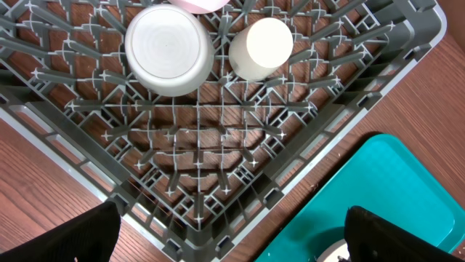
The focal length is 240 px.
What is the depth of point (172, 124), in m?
0.383
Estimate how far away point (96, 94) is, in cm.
35.8
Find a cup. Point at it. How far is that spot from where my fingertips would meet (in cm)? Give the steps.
Where the fingertips would meet: at (230, 215), depth ≈ 9.5 cm
Cup: at (168, 46), depth ≈ 28.0 cm
Forward = object depth − fingertip depth = 28.0 − 9.5 = 18.5 cm
Right of the fingertips ≈ -7.5 cm
Down from the fingertips ≈ -13.6 cm
Straight-line distance = √(forward² + right² + down²) = √(18.5² + (-7.5)² + (-13.6)²) = 24.2 cm
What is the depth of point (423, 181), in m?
0.458
